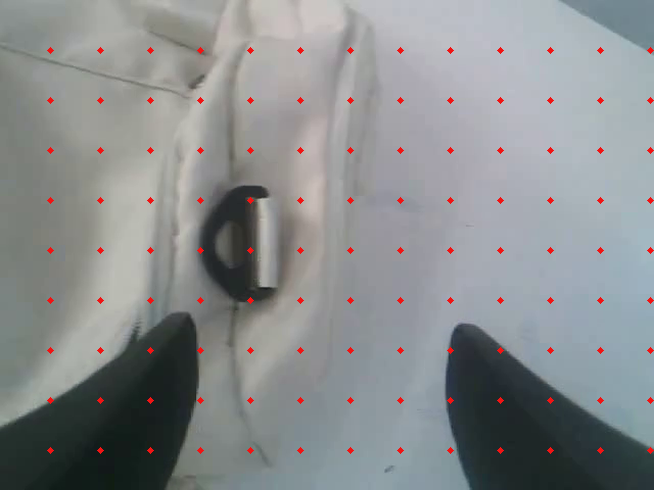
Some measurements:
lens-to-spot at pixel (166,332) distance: 0.104 m
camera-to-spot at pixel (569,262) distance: 0.403 m
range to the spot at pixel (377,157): 0.399 m
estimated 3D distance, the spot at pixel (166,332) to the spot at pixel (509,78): 0.410 m
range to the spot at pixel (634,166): 0.435 m
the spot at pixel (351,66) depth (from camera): 0.241 m
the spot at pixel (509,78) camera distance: 0.436 m
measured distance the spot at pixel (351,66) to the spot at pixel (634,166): 0.319 m
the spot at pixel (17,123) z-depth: 0.286 m
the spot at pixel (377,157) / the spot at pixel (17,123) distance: 0.242 m
